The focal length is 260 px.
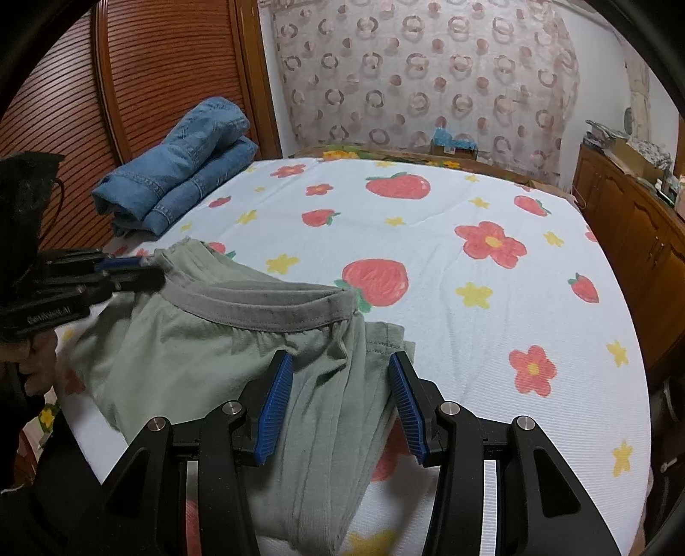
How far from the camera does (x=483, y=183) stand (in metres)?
0.338

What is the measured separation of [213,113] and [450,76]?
1.730 m

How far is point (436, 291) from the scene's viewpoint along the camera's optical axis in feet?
0.649

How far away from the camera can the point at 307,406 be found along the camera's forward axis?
0.122 m

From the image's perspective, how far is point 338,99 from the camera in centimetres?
162.7

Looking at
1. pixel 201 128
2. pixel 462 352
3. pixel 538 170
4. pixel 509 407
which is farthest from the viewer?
pixel 538 170

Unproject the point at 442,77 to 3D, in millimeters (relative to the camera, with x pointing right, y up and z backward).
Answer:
(697, 1438, -1260)

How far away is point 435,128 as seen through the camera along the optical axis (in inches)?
60.63

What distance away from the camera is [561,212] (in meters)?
0.282

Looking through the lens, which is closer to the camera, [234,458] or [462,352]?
[234,458]

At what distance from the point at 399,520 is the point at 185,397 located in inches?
5.03

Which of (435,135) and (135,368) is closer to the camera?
(135,368)

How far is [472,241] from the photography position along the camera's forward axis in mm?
249

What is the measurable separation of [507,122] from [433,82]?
22.10 inches

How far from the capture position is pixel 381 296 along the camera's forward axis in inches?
7.77

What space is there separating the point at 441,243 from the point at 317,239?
119 mm

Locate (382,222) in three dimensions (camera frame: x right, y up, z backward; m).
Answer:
(0.047, 0.075, -0.272)

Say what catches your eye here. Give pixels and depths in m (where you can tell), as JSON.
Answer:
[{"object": "bed", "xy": [471, 205], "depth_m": 0.299}, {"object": "pants", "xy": [180, 355], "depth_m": 0.143}, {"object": "wooden slatted door", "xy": [141, 73]}]
